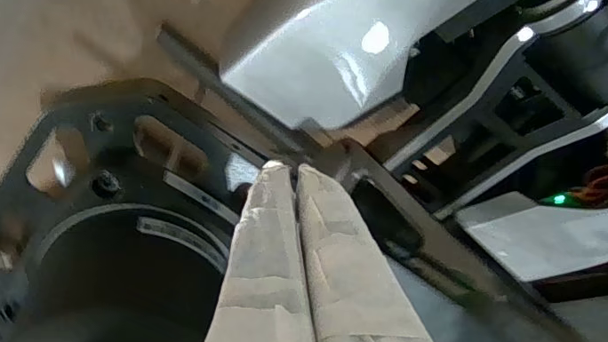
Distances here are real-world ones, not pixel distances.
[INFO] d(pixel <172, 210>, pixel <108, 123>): 4 cm
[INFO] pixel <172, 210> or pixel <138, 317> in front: pixel <138, 317>
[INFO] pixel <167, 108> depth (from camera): 22 cm
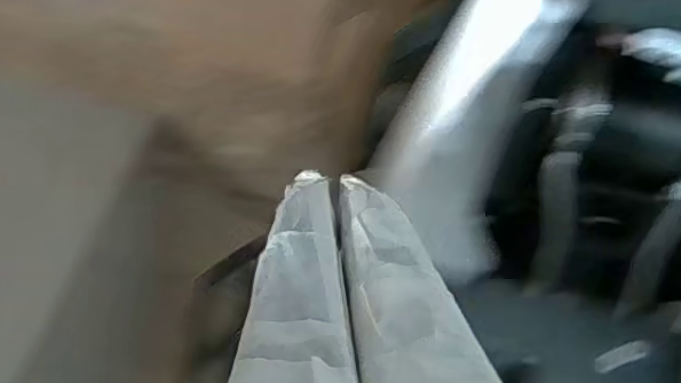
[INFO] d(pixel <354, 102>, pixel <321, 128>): 6 cm
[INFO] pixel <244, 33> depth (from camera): 100 cm
